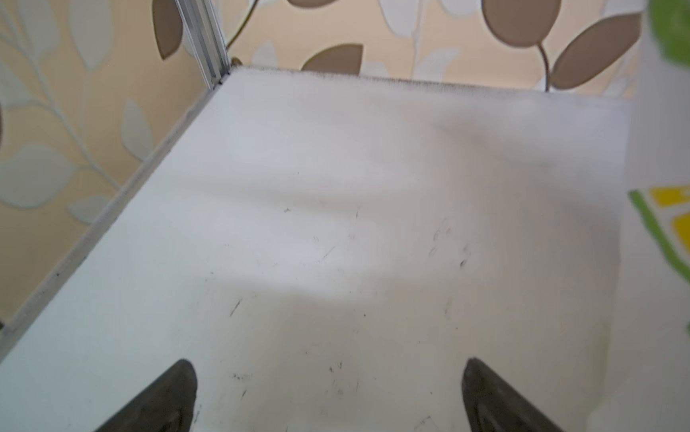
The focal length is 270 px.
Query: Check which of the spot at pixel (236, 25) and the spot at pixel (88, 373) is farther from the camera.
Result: The spot at pixel (236, 25)
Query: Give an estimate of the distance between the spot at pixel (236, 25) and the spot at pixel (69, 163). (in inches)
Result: Approximately 11.6 in
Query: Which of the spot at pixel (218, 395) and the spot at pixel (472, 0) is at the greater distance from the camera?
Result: The spot at pixel (472, 0)
